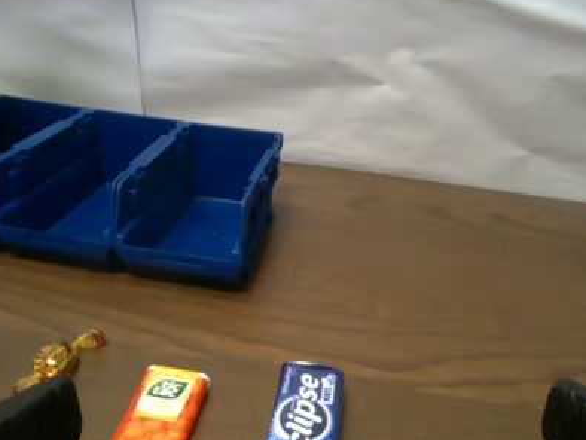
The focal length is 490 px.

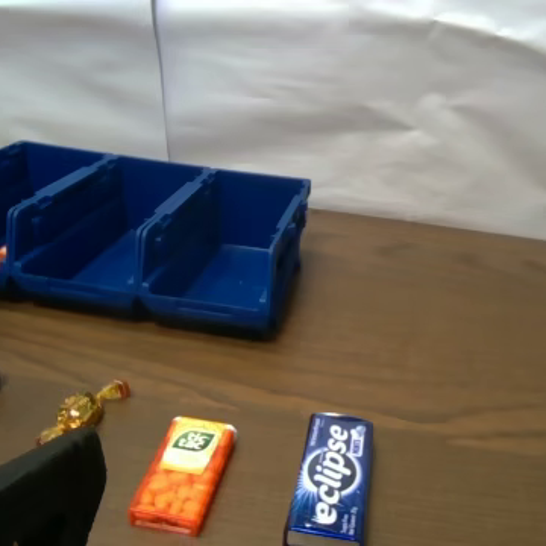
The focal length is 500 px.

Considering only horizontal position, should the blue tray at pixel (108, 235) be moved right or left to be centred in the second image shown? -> Right
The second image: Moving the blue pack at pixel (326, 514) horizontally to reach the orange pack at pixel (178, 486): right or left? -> Left
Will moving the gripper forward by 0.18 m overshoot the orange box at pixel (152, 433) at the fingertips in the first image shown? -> Yes
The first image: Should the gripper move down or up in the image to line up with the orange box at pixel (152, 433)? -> Down
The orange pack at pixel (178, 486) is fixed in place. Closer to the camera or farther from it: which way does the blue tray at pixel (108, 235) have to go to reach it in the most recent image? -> Closer
